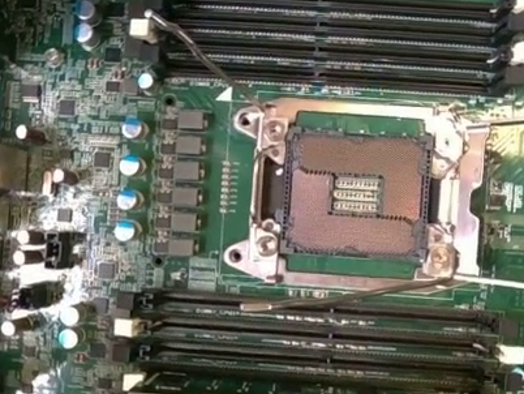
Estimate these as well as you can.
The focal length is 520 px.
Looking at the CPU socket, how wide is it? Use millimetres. 58
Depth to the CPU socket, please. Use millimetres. 210
